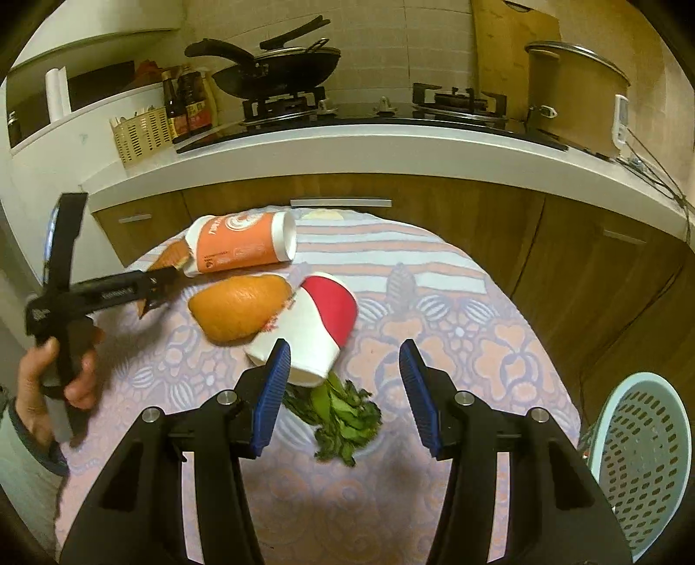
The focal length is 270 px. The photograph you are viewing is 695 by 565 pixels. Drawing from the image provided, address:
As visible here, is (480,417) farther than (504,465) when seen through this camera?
No

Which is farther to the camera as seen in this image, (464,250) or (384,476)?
(464,250)

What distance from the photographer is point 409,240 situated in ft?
0.947

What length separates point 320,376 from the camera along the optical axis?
0.135m

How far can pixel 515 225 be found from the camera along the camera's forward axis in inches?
12.94

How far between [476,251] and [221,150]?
0.412 meters

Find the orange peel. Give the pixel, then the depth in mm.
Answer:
(239, 309), 194 mm

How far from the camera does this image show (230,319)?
0.193m

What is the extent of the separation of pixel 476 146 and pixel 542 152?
10.7 centimetres

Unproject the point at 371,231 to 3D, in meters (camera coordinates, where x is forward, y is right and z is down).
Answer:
(0.307, 0.028, -0.059)

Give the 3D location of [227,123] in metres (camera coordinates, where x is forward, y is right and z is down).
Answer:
(0.805, -0.450, -0.600)

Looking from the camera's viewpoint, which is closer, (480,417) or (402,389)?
(480,417)

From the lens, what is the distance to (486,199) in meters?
0.315

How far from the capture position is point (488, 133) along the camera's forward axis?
0.303 metres

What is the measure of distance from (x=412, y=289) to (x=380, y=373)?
8.7 cm

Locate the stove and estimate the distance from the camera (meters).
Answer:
(355, 114), 0.384 meters

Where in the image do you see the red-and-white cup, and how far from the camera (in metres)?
(313, 330), 0.156 metres

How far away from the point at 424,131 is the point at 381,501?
1.228 ft

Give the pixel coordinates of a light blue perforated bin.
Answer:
(643,456)

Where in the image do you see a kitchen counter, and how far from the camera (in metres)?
(348, 152), 0.302 metres

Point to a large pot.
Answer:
(574, 100)

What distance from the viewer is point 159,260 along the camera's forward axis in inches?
9.50

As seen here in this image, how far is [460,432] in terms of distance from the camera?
6.6cm
